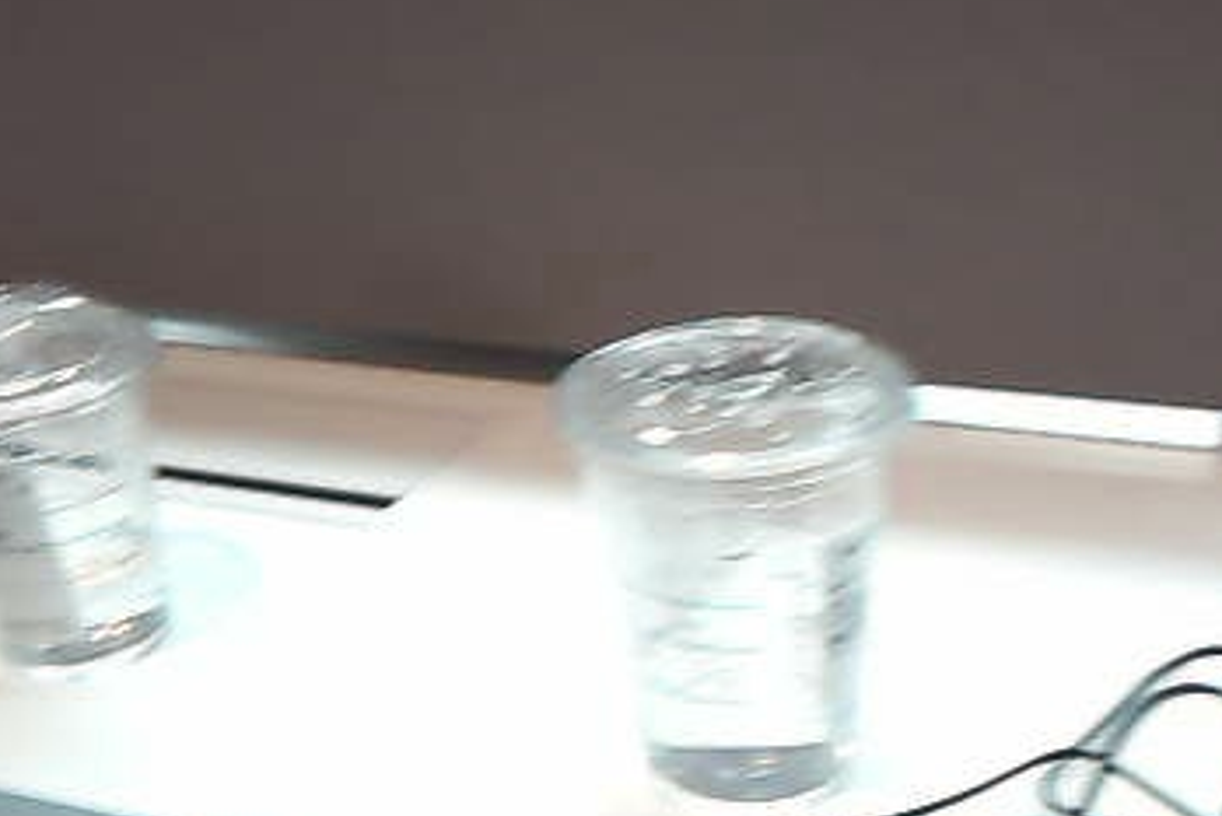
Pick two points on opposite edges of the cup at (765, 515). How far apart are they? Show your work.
Real size ≈ 13.4 cm
Edges: (716, 321), (832, 776)
Size in pixels = √((832 − 716)² + (776 − 321)²) = 470 px
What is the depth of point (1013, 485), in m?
0.635
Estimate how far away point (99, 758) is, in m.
0.502
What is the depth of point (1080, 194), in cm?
60.1
